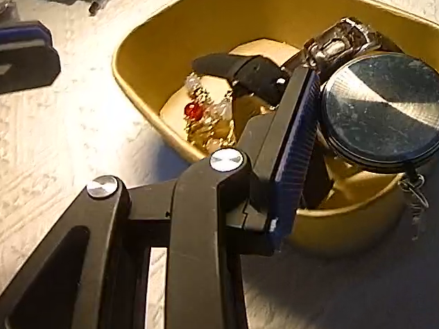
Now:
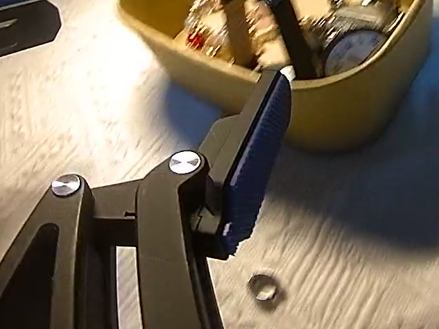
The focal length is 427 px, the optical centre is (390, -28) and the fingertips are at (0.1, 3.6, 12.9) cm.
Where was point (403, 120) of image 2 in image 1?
[402, 233]
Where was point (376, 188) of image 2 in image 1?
[365, 300]
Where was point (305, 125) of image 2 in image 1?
[303, 231]
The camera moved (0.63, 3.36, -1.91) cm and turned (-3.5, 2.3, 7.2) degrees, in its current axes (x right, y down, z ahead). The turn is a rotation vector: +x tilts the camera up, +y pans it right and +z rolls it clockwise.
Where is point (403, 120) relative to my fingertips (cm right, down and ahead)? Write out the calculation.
Same point in image 1: (402, 233)
Lens distortion: too large to triangulate
Estimated depth ≈ 18.5 cm
Right of the camera ≈ 0.6 cm
Down from the camera ≈ 6.7 cm
From the fingertips = (right, down, depth) - fingertips = (0.6, 6.7, 18.5) - (0.1, 3.6, 12.9) = (0.5, 3.1, 5.6) cm
Between the fingers? no
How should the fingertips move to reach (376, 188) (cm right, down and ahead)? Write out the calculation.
Same point in image 1: (365, 300)
Lens distortion: too large to triangulate
Estimated depth ≈ 15.8 cm
Right of the camera ≈ -0.6 cm
Down from the camera ≈ 8.8 cm
From the fingertips = (right, down, depth) - fingertips = (-0.6, 8.8, 15.8) - (0.1, 3.6, 12.9) = (-0.7, 5.2, 2.9) cm
Between the fingers? no
